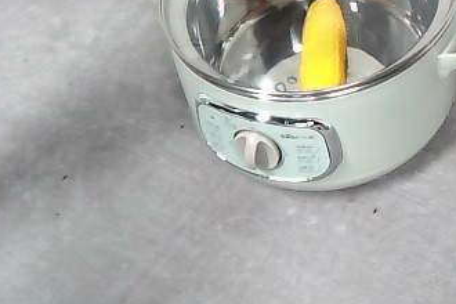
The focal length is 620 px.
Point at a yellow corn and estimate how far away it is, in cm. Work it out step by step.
Position in the image: (325, 39)
Edges: (303, 42), (346, 42)
Apparent size = 346 - 303 = 43 px
True size ≈ 3.9 cm
Depth = focal length × true size / apparent size = 620 × 3.9 / 43 = 56.2 cm
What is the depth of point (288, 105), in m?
0.445
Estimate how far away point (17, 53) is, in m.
0.689
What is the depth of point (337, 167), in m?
0.498
